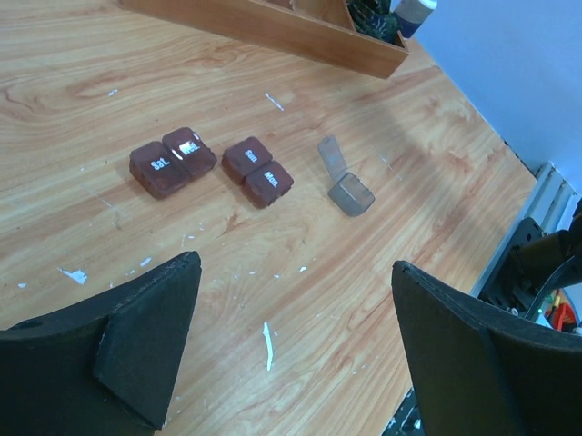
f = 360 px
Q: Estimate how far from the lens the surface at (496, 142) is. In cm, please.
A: 58.5cm.
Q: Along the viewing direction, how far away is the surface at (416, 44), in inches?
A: 23.9in.
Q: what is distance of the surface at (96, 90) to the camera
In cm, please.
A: 28.9cm.
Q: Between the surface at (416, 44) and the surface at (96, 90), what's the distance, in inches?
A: 20.8in.
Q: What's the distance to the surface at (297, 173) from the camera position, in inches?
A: 13.8in.
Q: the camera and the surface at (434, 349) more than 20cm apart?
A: No.
